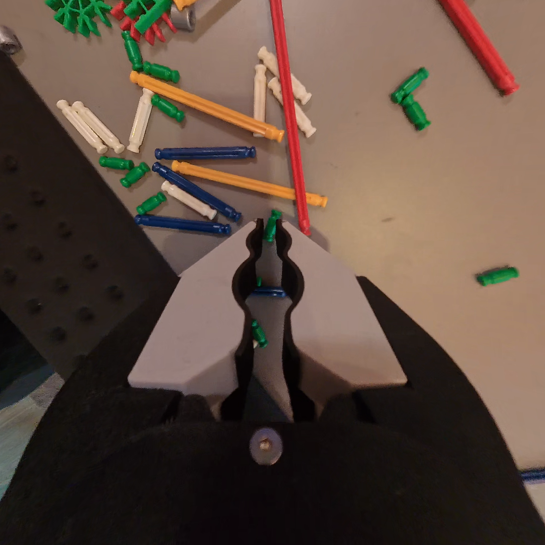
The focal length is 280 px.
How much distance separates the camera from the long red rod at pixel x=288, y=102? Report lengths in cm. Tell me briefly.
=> That's 13.2 cm.
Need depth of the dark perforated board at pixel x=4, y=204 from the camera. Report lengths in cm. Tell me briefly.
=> That's 15.0 cm.
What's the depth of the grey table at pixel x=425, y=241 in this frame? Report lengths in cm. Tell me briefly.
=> I'd estimate 15.5 cm.
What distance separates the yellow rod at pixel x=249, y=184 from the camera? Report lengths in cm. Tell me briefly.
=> Roughly 14.9 cm from the viewpoint.
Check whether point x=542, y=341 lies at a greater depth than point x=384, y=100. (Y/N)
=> Y
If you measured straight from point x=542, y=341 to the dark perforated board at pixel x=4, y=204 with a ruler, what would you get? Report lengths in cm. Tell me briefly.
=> About 30.6 cm.
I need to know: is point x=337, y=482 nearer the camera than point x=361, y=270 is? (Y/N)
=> Y
